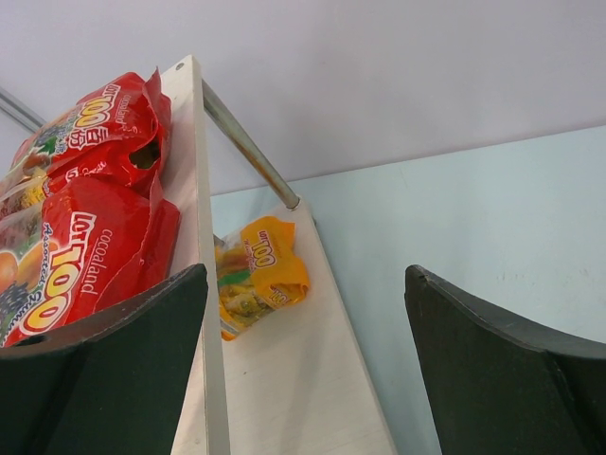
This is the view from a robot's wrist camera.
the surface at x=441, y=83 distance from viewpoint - 0.522 m
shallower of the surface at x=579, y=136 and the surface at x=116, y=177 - the surface at x=116, y=177
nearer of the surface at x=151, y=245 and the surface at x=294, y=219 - the surface at x=151, y=245
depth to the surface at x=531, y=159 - 0.552 m
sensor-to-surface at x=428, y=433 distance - 0.418 m
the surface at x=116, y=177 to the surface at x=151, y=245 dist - 0.062 m
